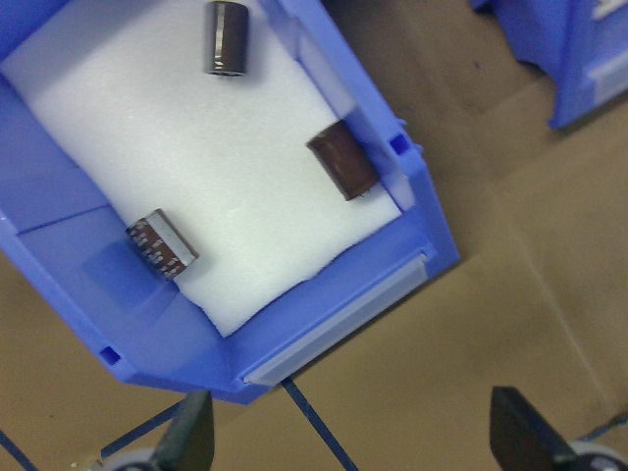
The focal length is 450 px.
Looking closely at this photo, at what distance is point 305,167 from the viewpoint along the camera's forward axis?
1.143 ft

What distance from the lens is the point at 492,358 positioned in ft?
1.35

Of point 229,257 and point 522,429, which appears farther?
point 229,257

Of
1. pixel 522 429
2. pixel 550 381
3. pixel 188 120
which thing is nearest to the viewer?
pixel 522 429

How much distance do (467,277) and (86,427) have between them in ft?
1.19

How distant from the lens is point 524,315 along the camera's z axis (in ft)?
1.32

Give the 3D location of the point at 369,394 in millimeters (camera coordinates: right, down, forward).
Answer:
(47, 147, 415)

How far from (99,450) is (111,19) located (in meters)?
0.36

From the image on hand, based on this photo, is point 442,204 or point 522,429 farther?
point 442,204

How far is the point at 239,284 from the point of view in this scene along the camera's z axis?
362 mm

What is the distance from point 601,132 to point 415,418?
0.973ft

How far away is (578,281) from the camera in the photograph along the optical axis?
39.9cm

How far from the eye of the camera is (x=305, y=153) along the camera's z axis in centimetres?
34.7

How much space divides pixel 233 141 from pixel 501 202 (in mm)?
227

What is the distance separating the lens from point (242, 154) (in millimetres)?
346

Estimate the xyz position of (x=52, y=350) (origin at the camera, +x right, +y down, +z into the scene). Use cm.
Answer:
(-22.8, 10.0, 38.9)

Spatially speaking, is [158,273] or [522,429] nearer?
[522,429]

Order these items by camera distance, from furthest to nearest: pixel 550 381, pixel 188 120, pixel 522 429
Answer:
1. pixel 550 381
2. pixel 188 120
3. pixel 522 429

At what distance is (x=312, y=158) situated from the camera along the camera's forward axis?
0.35 meters

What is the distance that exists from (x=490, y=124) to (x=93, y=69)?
0.31 m

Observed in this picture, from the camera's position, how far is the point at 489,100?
364 millimetres

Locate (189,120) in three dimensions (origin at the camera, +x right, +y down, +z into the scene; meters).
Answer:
(-0.096, -0.086, 0.340)

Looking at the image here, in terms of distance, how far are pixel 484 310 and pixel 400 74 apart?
21.5 centimetres
